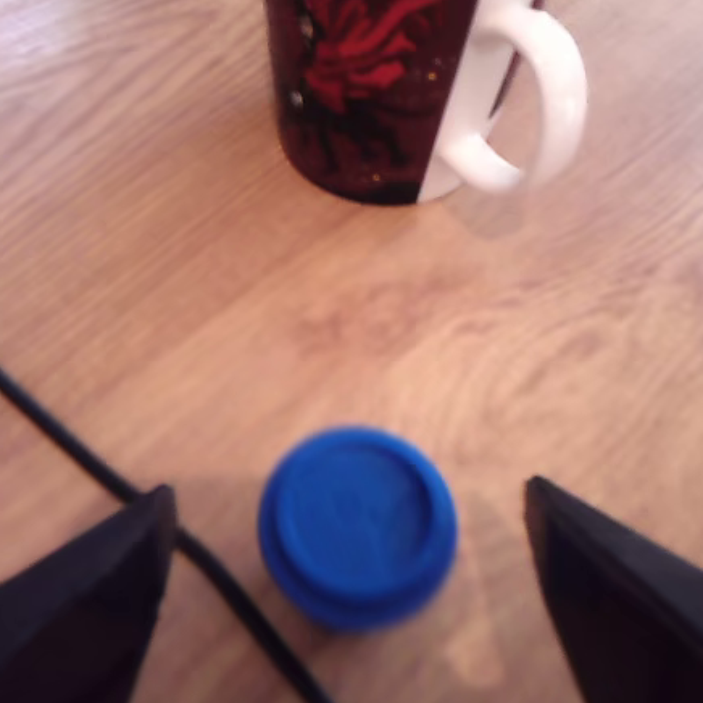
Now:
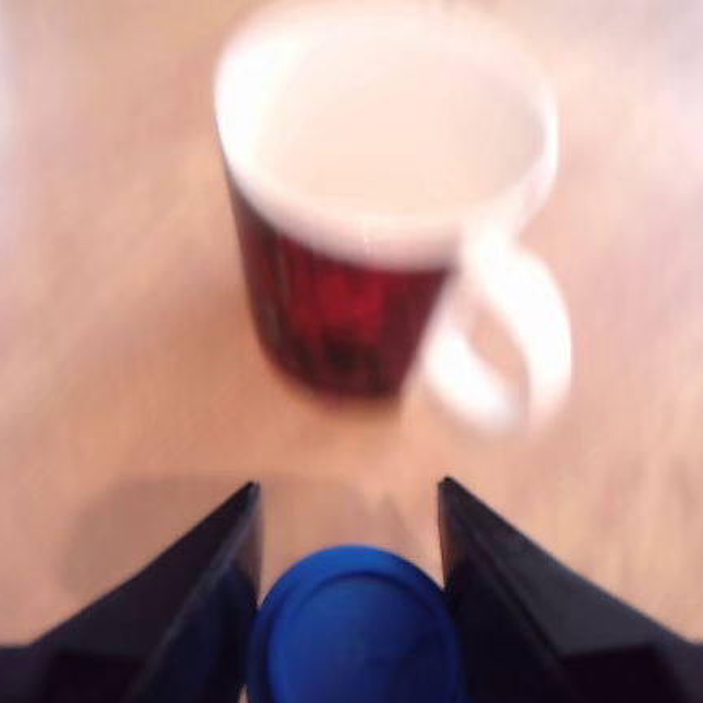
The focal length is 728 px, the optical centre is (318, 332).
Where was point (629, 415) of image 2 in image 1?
[646, 225]
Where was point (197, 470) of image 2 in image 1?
[219, 246]
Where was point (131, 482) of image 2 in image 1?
[155, 252]
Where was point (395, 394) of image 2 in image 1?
[413, 184]
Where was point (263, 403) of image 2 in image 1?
[285, 197]
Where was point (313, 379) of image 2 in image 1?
[334, 169]
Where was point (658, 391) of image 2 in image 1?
[676, 207]
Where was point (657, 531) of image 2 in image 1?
[665, 322]
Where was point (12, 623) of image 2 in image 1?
[39, 355]
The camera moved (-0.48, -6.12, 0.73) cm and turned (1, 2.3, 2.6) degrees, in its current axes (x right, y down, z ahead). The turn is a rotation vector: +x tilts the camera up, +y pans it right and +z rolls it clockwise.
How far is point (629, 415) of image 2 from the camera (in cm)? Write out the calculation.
In image 1: (646, 225)
Lens distortion: small
Corrected for the turn = (646, 225) rotated by (-1, -2.3, -2.6) degrees = (606, 226)
Parallax in y = 226 - 415 = -189 px
Pixels from centre = 226 - 332 = -106 px
Depth = (focal length * move down - pixels from centre * move ahead) / parallax = (728 * (-6.12) - (-106) * 0.73) / (-189) = (-4455.36 - (-77.38)) / (-189) = -4377.98 / (-189) = 23.2 cm
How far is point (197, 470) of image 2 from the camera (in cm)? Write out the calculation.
In image 1: (219, 246)
Lens distortion: small
Corrected for the turn = (219, 246) rotated by (-1, -2.3, -2.6) degrees = (186, 264)
Parallax in y = 264 - 470 = -206 px
Pixels from centre = 264 - 332 = -68 px
Depth = (focal length * move down - pixels from centre * move ahead) / parallax = (728 * (-6.12) - (-68) * 0.73) / (-206) = (-4455.36 - (-49.64)) / (-206) = -4405.72 / (-206) = 21.4 cm
